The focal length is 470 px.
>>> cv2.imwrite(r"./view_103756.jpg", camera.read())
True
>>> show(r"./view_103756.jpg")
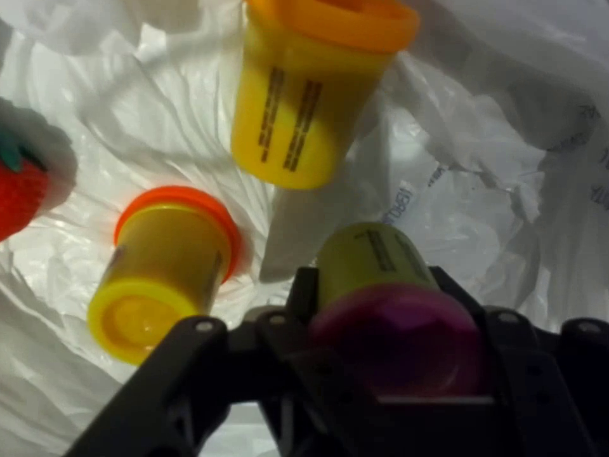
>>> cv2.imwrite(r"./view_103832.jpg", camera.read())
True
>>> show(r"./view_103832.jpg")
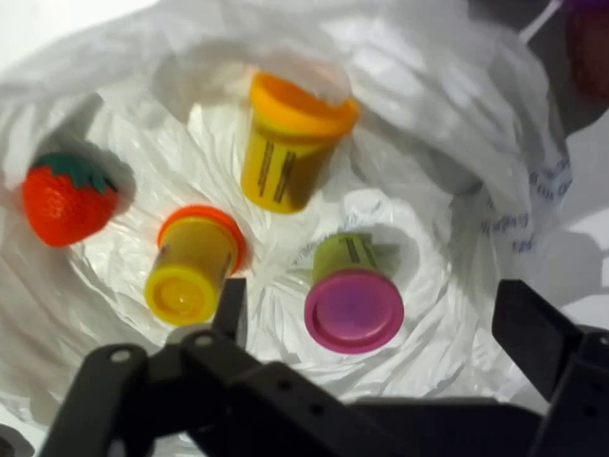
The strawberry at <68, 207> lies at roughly 0.23 metres from the camera.
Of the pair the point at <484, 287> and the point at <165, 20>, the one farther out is the point at <484, 287>.
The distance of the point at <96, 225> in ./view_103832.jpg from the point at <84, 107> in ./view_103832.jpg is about 0.06 metres.
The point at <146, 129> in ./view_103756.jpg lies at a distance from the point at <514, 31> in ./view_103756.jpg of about 0.12 metres.
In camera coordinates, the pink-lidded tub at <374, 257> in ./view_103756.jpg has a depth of 0.14 metres.
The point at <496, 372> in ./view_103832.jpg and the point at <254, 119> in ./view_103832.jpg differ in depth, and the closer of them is the point at <254, 119> in ./view_103832.jpg.
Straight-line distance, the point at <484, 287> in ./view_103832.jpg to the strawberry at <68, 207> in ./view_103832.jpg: 0.21 metres.
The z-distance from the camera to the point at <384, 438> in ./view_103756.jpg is 0.08 metres.
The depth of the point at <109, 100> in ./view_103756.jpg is 0.16 metres.
